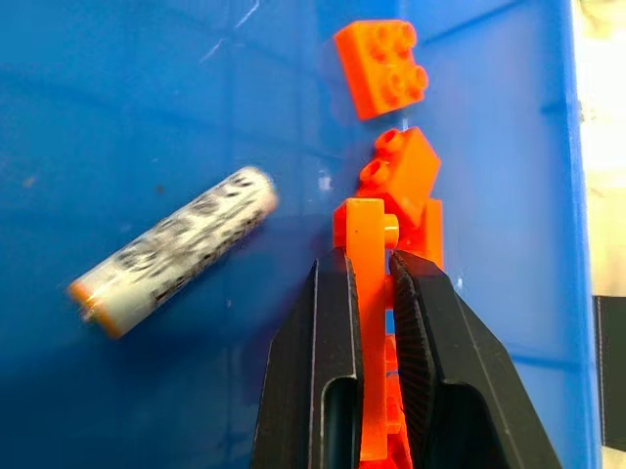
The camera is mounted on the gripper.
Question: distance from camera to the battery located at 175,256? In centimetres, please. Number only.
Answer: 8.5

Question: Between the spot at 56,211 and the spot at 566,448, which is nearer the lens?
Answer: spot at 56,211

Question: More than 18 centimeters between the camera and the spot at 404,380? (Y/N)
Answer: N

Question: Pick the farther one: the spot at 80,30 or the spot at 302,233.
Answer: spot at 302,233

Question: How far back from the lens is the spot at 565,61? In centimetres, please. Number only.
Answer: 11.9

